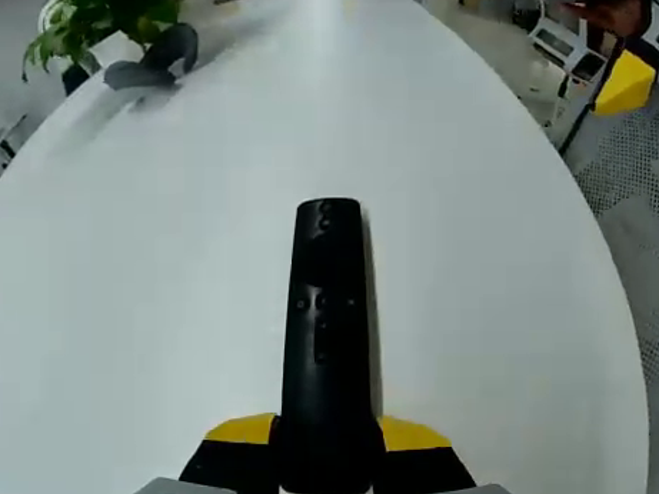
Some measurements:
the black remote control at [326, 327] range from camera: 4.6 inches.
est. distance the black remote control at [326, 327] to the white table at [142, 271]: 5.6 inches.
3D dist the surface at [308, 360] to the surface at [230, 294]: 2.8 inches.
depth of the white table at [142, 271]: 7.0 inches.
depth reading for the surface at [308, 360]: 4.4 inches.
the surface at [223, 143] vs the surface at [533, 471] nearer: The surface at [533, 471].
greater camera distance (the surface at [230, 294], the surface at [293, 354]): The surface at [230, 294].
